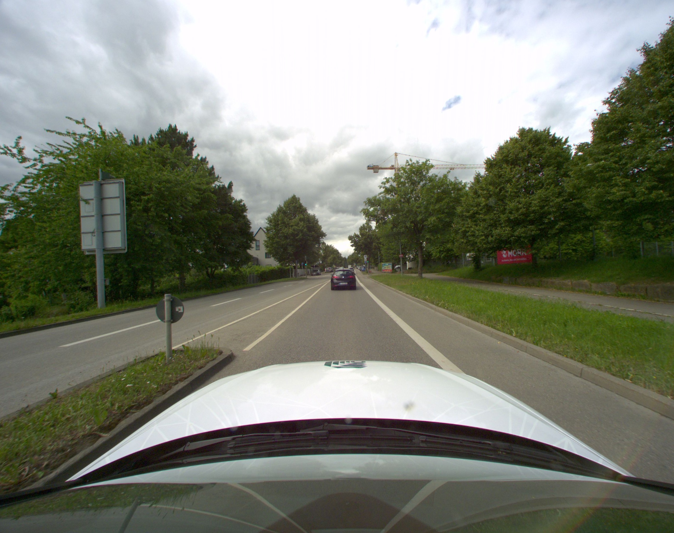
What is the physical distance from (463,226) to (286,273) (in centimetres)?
3720

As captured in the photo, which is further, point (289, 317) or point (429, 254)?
point (429, 254)

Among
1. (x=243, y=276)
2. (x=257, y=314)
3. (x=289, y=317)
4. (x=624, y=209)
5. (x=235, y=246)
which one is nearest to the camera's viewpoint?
(x=289, y=317)

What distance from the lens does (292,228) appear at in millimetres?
35584

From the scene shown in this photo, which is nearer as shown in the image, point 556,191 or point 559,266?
point 556,191

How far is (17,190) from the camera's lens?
551 inches

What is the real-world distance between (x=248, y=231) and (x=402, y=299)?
23.5 meters

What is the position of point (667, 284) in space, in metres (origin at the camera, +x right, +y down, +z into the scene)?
(12.71, 0.77, 9.83)

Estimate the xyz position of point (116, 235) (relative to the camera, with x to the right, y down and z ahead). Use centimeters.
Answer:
(-1068, -138, 1195)

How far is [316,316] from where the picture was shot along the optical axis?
7863mm

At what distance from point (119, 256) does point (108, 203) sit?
5.66 metres

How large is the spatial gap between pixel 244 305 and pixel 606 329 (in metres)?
11.1

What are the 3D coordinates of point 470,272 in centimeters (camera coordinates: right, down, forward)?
(1416, 86, 2772)

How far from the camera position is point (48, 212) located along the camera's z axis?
14718 mm

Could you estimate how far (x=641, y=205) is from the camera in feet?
34.1

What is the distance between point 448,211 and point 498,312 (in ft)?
57.4

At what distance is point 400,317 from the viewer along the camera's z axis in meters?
7.39

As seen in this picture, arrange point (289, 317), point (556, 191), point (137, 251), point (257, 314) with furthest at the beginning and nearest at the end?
point (137, 251)
point (556, 191)
point (257, 314)
point (289, 317)

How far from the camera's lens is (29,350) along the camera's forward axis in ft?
18.2

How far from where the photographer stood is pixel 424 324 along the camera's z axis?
6559 mm

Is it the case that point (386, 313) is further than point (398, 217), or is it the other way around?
point (398, 217)

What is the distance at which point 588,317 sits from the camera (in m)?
5.43

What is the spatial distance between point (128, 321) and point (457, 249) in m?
29.0
